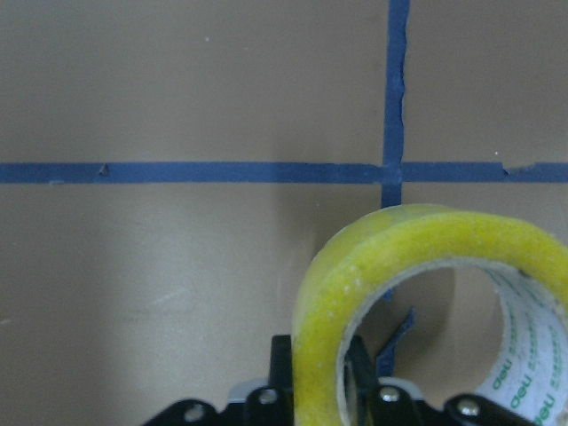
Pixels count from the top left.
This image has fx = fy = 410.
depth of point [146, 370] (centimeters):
21
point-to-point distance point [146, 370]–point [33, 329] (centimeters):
6
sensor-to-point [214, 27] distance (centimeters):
19
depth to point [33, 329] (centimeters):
21
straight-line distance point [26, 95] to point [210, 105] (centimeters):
9
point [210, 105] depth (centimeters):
20
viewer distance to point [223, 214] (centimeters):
20
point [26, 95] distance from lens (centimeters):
19
